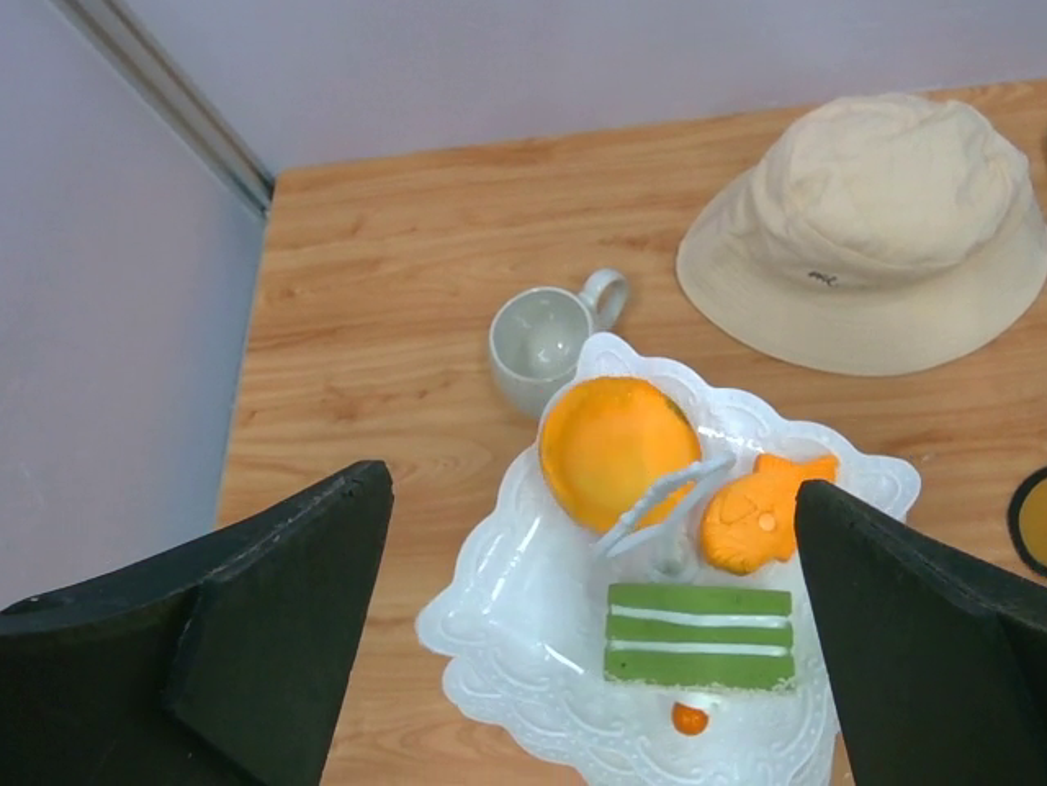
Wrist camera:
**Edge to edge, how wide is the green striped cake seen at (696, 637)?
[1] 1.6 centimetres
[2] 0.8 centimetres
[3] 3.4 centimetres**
[3] 3.4 centimetres

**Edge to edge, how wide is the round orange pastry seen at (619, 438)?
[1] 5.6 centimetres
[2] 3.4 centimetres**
[1] 5.6 centimetres

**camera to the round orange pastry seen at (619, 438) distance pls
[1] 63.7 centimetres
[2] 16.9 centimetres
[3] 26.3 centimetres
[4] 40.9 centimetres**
[3] 26.3 centimetres

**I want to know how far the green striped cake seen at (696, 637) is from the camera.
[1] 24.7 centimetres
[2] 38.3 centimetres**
[1] 24.7 centimetres

